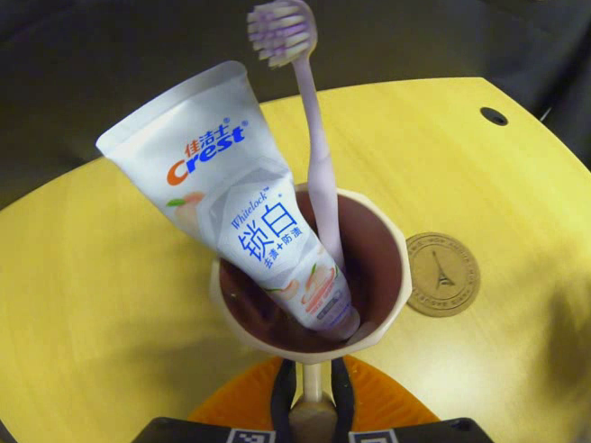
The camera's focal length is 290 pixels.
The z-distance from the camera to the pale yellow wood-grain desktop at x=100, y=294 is 21.7 cm.
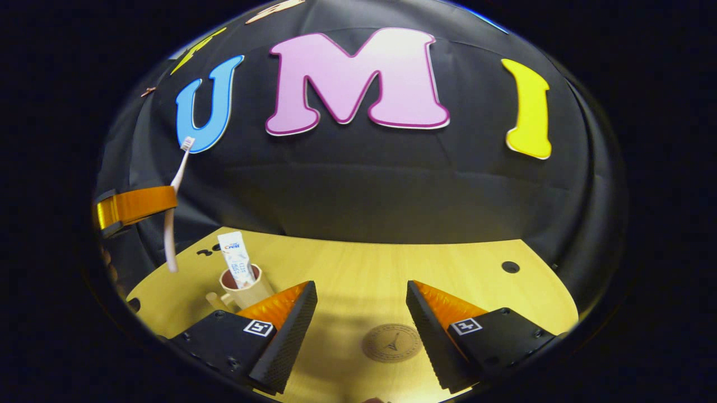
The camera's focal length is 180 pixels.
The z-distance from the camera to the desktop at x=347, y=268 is 40.3 cm.
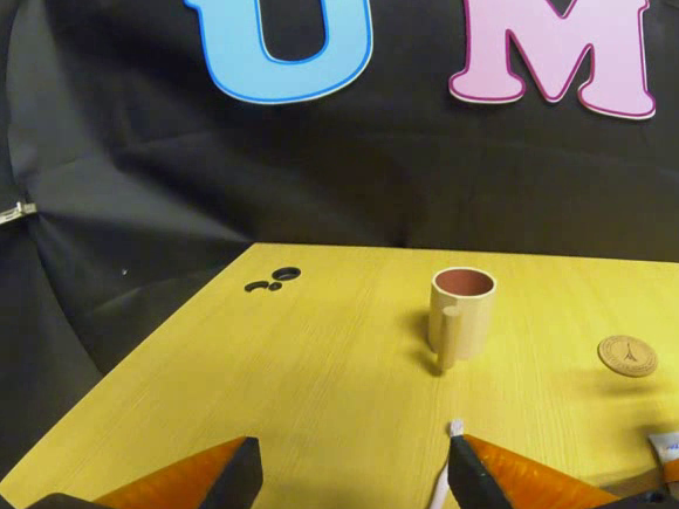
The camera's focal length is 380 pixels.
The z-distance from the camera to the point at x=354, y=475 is 27.9 cm.
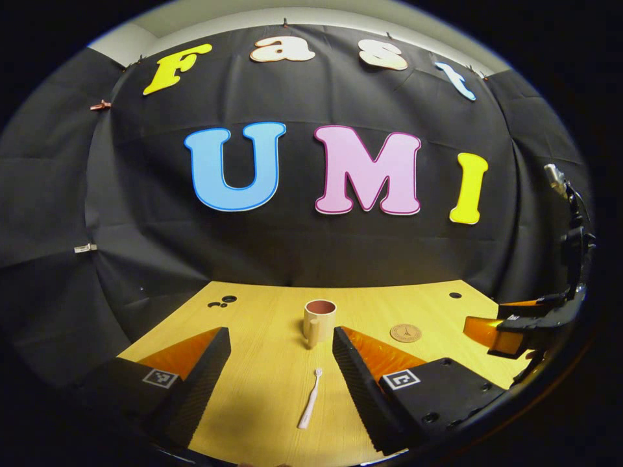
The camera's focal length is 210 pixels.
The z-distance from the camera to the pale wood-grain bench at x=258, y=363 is 34.6 cm.
